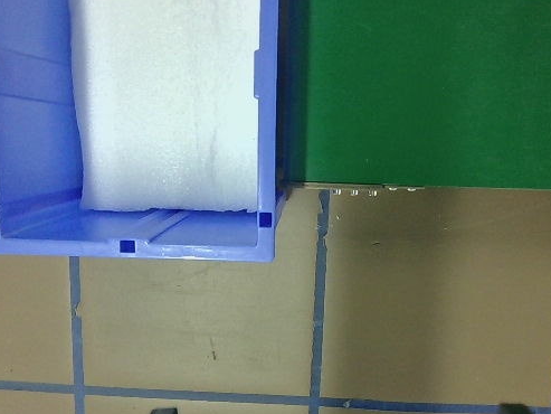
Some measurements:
Input: Please give distance of pixel [370, 0] from pixel [15, 91]. Report lengths in millimetres.
Output: 265 millimeters
Input: Which lies at a shorter distance from the camera: pixel [15, 91] or pixel [176, 130]?
Output: pixel [15, 91]
Input: Along the camera's optical axis, how much farther is pixel [342, 288] than pixel [515, 135]? Report lengths in millimetres.
Output: 104 millimeters
Input: Pixel [34, 275] to pixel [342, 288], how far? Report lengths in millimetres.
Output: 303 millimeters
Input: What's the as-the-crow-flies distance from pixel [311, 179] to pixel [515, 135]? Report lengths in millimetres.
Output: 159 millimeters
